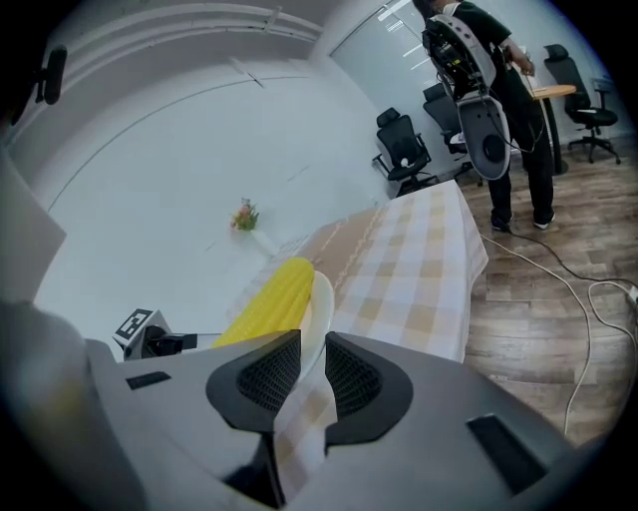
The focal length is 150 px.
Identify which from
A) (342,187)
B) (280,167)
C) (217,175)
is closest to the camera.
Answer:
(217,175)

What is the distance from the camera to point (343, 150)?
1382mm

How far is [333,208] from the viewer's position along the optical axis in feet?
4.06

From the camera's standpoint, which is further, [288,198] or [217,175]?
[288,198]

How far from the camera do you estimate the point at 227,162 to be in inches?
30.82

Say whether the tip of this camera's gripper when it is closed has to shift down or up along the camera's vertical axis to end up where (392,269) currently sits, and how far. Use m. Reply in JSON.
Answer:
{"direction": "up", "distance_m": 0.031}

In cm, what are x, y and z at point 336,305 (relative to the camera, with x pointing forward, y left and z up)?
(24.8, -3.4, -8.5)

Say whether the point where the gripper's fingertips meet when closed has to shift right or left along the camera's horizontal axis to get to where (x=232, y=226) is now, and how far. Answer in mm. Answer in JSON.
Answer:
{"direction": "left", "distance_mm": 467}

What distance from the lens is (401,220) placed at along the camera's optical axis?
29.9 centimetres

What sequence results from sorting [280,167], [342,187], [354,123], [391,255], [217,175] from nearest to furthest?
[391,255] < [217,175] < [280,167] < [342,187] < [354,123]

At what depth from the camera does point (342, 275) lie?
300 millimetres

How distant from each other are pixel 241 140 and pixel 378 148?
1881 mm

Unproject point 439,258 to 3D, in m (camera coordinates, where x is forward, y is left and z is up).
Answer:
(0.173, -0.167, -0.004)

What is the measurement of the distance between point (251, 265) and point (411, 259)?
835mm

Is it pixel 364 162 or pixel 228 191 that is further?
pixel 364 162

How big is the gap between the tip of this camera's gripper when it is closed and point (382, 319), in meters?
0.11

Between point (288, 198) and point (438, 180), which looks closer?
point (288, 198)

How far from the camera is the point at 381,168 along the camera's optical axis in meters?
1.75

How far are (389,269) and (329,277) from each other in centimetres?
13.6

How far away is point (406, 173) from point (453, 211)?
1693 mm

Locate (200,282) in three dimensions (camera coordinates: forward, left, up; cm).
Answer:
(68.9, 62.3, -14.4)

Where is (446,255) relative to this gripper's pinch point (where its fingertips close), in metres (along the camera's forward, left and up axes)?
(0.063, -0.184, 0.055)

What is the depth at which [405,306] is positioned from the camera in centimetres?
16.4

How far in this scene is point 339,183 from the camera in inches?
51.34

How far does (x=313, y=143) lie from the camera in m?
1.17

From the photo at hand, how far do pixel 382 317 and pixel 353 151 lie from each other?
1841 millimetres

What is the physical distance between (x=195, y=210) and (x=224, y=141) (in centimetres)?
51.7
